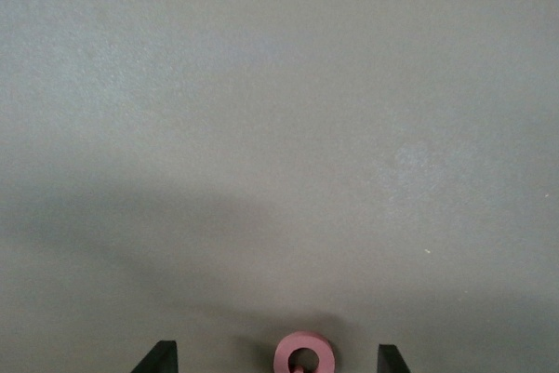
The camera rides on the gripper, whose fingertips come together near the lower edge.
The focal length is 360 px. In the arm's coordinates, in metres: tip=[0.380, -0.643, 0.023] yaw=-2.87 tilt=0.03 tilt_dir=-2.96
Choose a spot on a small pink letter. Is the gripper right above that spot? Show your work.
Small pink letter: pixel (302, 362)
Going straight down, the gripper lands at: (279, 342)
Offset right in the image ≈ 0.012 m
Offset up in the image ≈ -0.014 m
Image right, in the arm's axes = (cos(yaw), sin(yaw)) = (cos(-2.87), sin(-2.87)) = (-0.963, -0.268)
Image up, in the arm's axes = (-sin(yaw), cos(yaw)) = (0.268, -0.963)
Move = offset right * image right + offset up * image up = 0.012 * (-0.963, -0.268) + (-0.014) * (0.268, -0.963) = (-0.015, 0.010) m
Goal = tip + move = (0.380, -0.643) + (-0.015, 0.010) = (0.365, -0.633) m
Distance to move = sqrt((-0.015)^2 + 0.010^2) = 0.018 m
Lined up (within 0.02 m)? 0.018 < 0.02, so yes
